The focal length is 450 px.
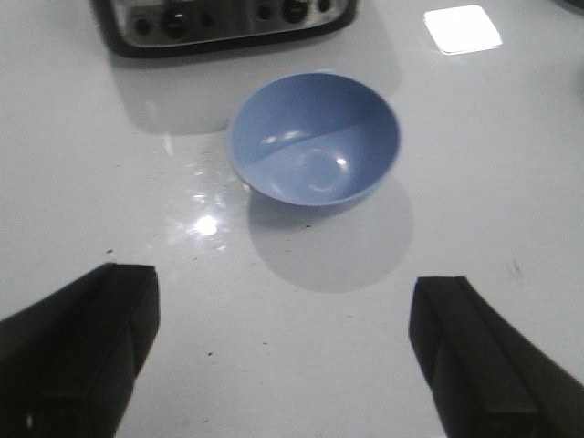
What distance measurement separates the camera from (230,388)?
0.301 meters

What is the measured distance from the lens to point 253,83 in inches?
18.26

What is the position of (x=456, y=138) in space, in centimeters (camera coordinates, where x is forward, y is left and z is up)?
(41.9, -15.3, 5.6)

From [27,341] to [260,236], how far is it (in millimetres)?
290

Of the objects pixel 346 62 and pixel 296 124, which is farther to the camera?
pixel 346 62

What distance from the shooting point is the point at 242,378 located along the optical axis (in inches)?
11.96

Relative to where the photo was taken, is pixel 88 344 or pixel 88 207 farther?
pixel 88 207

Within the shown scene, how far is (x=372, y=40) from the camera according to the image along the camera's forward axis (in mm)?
500

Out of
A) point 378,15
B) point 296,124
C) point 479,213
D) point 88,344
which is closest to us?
point 88,344

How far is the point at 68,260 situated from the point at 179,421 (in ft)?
0.502

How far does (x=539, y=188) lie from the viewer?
38.5cm

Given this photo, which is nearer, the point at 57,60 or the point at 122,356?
the point at 122,356

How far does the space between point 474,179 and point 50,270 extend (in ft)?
1.166

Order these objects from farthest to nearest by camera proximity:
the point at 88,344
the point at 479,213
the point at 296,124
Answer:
1. the point at 296,124
2. the point at 479,213
3. the point at 88,344

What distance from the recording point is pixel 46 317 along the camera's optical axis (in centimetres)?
8.2

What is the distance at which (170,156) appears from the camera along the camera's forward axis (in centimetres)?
41.1

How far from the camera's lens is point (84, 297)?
0.299ft

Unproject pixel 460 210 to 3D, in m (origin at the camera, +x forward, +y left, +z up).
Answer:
(0.374, -0.140, -0.010)

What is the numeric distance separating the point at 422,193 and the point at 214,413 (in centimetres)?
23.5

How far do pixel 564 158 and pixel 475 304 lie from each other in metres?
0.374

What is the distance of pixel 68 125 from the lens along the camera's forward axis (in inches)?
17.03

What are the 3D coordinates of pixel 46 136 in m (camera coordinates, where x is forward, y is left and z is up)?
(0.425, 0.232, 0.059)

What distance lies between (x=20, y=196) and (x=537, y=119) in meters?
0.474
